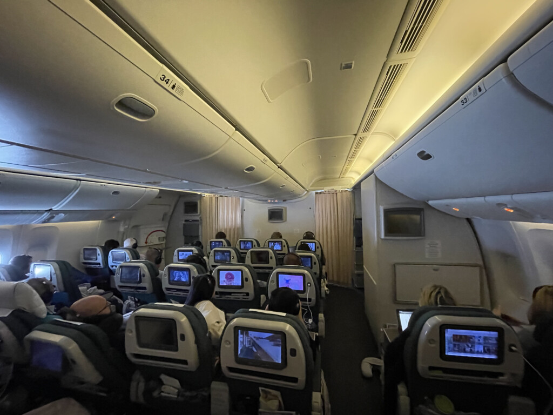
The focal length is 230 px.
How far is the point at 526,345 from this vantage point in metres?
2.09

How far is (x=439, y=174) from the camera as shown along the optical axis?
212cm

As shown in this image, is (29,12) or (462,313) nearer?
(29,12)

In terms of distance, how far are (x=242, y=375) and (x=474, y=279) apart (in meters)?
3.82

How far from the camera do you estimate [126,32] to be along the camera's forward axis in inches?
29.0

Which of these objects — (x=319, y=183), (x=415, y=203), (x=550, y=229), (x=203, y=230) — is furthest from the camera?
(x=203, y=230)

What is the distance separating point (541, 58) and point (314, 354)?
2.62 metres

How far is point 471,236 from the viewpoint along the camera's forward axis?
3635mm

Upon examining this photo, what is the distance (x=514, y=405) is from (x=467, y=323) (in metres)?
0.61

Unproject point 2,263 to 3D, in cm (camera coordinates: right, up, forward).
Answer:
(-548, -113, 456)

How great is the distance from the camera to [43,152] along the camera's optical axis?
64.4 inches

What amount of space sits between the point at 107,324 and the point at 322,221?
676 centimetres

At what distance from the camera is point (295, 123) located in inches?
81.0

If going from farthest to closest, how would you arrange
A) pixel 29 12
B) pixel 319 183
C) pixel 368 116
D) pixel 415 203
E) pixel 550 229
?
pixel 319 183, pixel 415 203, pixel 550 229, pixel 368 116, pixel 29 12

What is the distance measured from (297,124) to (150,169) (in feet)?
5.11

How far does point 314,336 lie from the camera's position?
7.92 feet

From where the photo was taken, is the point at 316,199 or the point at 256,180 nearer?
the point at 256,180

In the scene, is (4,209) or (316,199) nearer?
(4,209)

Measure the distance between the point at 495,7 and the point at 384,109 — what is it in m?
1.03

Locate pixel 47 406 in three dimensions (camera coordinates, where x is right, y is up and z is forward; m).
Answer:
(-1.77, -1.53, 1.76)

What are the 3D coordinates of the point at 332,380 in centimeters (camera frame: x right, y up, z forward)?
(82, -252, 333)

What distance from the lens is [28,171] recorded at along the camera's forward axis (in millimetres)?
3223

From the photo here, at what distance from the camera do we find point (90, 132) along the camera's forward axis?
127 centimetres
